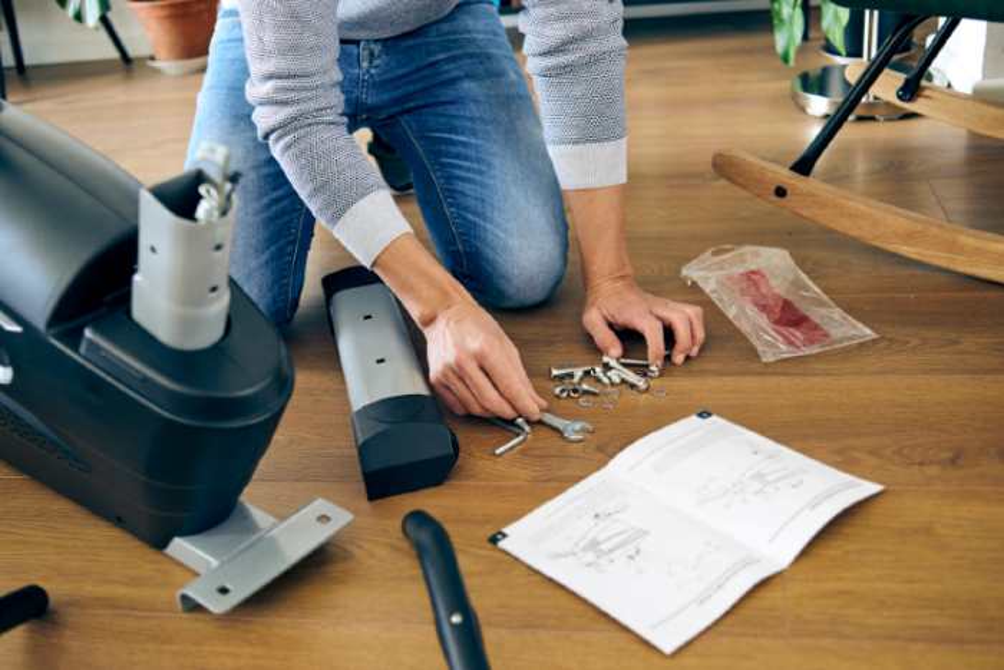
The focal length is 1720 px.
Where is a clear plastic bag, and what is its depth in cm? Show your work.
Location: (773, 302)
Opposite edges: (694, 258), (872, 339)
Size in the image = sqrt((872 - 694)^2 + (339 - 258)^2) = 196 px
True size: about 18.5 cm
Depth = focal length * true size / size in the image = 1720 * 18.5 / 196 = 162.3 cm
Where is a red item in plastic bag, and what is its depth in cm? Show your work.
Location: (779, 310)
Opposite edges: (736, 274), (821, 343)
Size in the image = sqrt((821 - 736)^2 + (343 - 274)^2) = 109 px
True size: about 10.2 cm
Depth = focal length * true size / size in the image = 1720 * 10.2 / 109 = 161.0 cm
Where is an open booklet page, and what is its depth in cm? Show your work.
Location: (683, 525)
Opposite edges: (531, 565), (875, 485)
Size in the image = sqrt((875 - 531)^2 + (565 - 485)^2) = 353 px
True size: about 26.9 cm
Depth = focal length * true size / size in the image = 1720 * 26.9 / 353 = 131.1 cm
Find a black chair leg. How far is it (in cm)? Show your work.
Location: (856, 95)
Opposite edges: (798, 172), (915, 16)
Size in the image = sqrt((915 - 798)^2 + (172 - 16)^2) = 195 px
True size: about 20.1 cm
Depth = focal length * true size / size in the image = 1720 * 20.1 / 195 = 177.3 cm
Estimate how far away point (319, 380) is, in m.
1.569
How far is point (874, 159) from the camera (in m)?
2.001
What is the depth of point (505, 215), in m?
1.656
